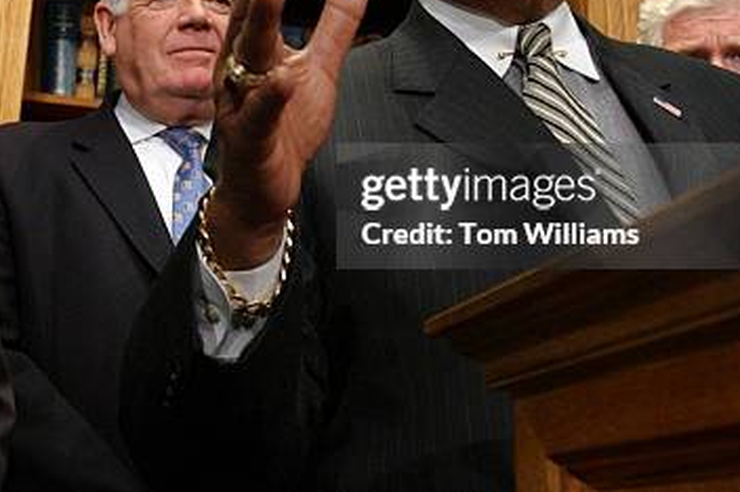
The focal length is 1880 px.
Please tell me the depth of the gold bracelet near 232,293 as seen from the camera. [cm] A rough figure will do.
~128cm
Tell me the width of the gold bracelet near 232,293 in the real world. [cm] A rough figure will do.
~6cm
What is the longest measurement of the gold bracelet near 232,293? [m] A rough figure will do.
~0.09m
